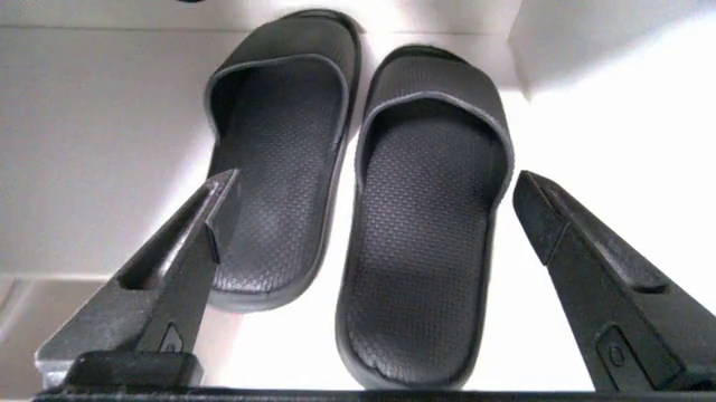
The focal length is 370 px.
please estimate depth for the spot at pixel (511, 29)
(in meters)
about 0.30 meters
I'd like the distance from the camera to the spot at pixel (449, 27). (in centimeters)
about 31 centimeters
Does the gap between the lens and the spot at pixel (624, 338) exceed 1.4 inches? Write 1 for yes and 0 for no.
1
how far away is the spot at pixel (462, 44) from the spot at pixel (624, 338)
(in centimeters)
about 28 centimeters
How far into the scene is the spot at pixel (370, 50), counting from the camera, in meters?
about 0.30 meters
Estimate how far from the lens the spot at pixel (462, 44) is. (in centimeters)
about 31 centimeters
